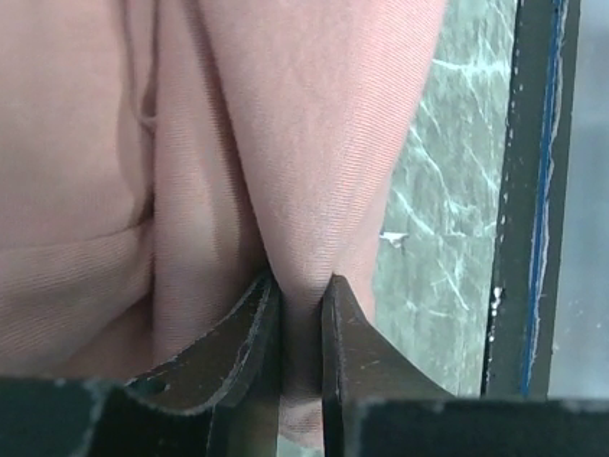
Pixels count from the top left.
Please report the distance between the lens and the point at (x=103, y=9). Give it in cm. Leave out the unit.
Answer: 12
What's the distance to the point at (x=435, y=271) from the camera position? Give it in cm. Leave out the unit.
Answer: 27
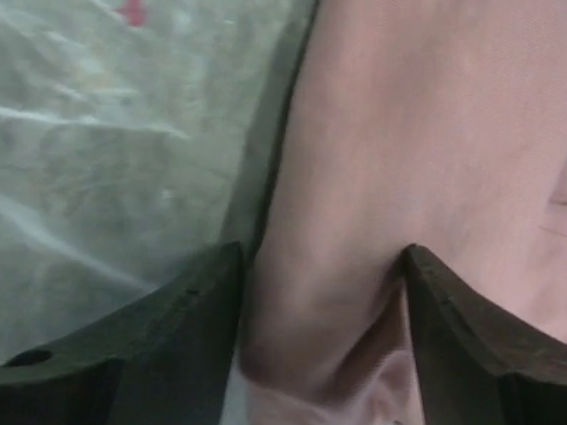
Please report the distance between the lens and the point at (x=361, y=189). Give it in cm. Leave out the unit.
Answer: 14
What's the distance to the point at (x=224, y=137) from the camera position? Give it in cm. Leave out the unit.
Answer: 14
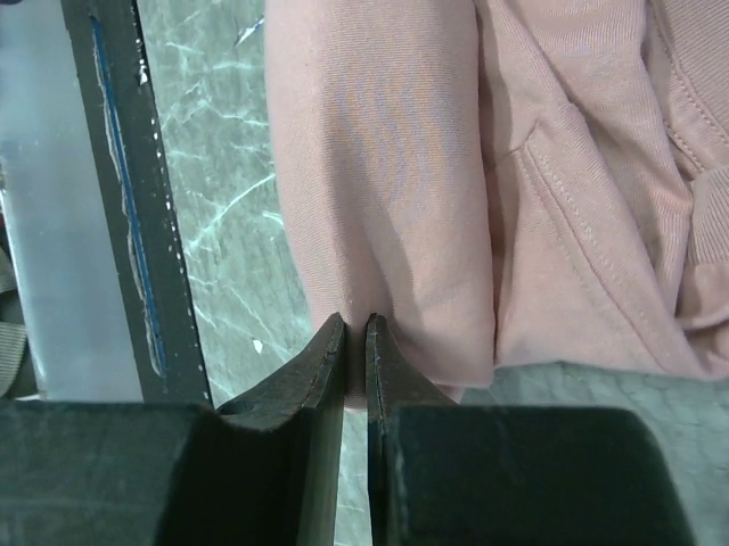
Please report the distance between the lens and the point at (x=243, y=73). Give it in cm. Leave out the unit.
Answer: 25
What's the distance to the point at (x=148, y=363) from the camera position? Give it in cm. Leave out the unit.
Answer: 38
